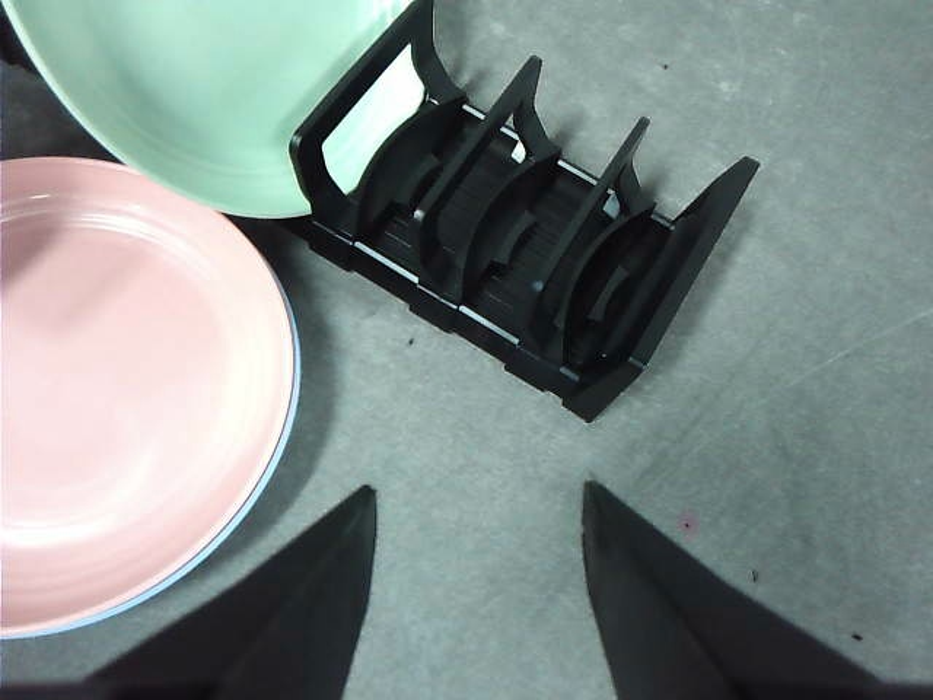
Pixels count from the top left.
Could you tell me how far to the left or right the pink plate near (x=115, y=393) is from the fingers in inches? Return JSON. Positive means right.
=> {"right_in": -6.4}
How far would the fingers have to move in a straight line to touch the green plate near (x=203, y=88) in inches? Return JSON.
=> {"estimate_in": 10.0}
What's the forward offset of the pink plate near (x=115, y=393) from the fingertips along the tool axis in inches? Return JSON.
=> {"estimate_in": 6.5}
